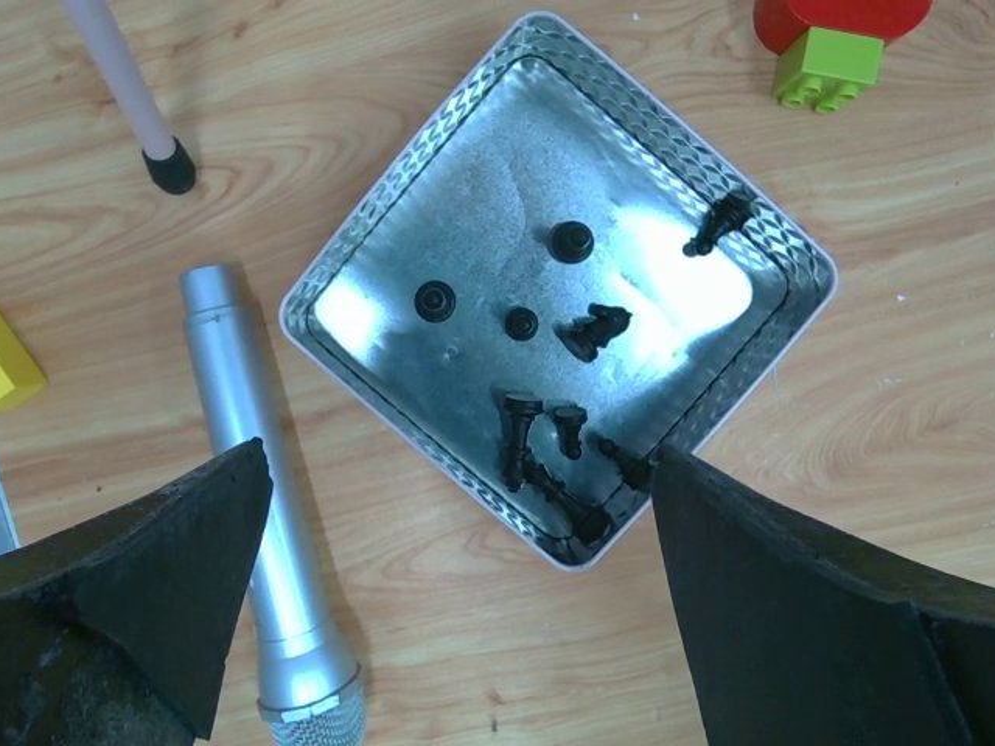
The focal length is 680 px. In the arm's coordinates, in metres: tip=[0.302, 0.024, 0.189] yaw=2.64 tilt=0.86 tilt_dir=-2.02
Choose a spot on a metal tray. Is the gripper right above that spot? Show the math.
Metal tray: pixel (552, 143)
Going straight down, the gripper lands at: (480, 403)
Error right in the picture ≈ 0.032 m
Error up in the picture ≈ 0.122 m
Picture right, in the arm's axes = (cos(yaw), sin(yaw)) = (cos(2.64), sin(2.64)) = (-0.877, 0.481)
Picture up, in the arm's axes = (-sin(yaw), cos(yaw)) = (-0.481, -0.877)
Move = error right × picture right + error up × picture up = 0.032 × (-0.877, 0.481) + 0.122 × (-0.481, -0.877) = (-0.087, -0.092) m
New position = tip + move = (0.302, 0.024) + (-0.087, -0.092) = (0.215, -0.068) m
Length of the move = √((-0.087)² + (-0.092)²) = 0.127 m
Lined up (within 0.02 m)? 0.127 ≥ 0.02, so no
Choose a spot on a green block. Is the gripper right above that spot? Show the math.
Green block: pixel (826, 70)
Going straight down, the gripper lands at: (480, 403)
Error right in the picture ≈ 0.146 m
Error up in the picture ≈ 0.146 m
Picture right, in the arm's axes = (cos(yaw), sin(yaw)) = (cos(2.64), sin(2.64)) = (-0.877, 0.481)
Picture up, in the arm's axes = (-sin(yaw), cos(yaw)) = (-0.481, -0.877)
Move = error right × picture right + error up × picture up = 0.146 × (-0.877, 0.481) + 0.146 × (-0.481, -0.877) = (-0.198, -0.058) m
New position = tip + move = (0.302, 0.024) + (-0.198, -0.058) = (0.104, -0.034) m
Length of the move = √((-0.198)² + (-0.058)²) = 0.206 m
Lined up (within 0.02 m)? 0.206 ≥ 0.02, so no
